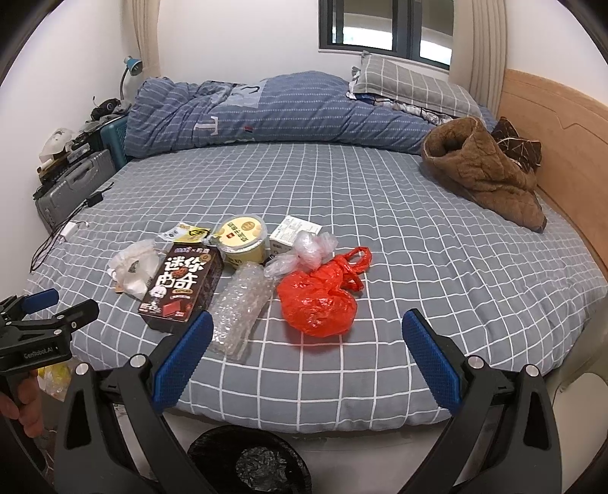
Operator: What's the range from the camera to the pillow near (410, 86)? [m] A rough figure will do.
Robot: approximately 0.78 m
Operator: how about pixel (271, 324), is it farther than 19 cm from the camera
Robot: yes
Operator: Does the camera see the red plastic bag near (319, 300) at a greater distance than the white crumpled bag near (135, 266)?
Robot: no
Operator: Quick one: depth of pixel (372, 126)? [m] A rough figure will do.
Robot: approximately 0.83 m
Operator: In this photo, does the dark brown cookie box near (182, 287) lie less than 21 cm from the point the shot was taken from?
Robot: no
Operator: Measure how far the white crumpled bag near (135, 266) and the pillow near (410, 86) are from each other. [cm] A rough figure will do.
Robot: approximately 115 cm
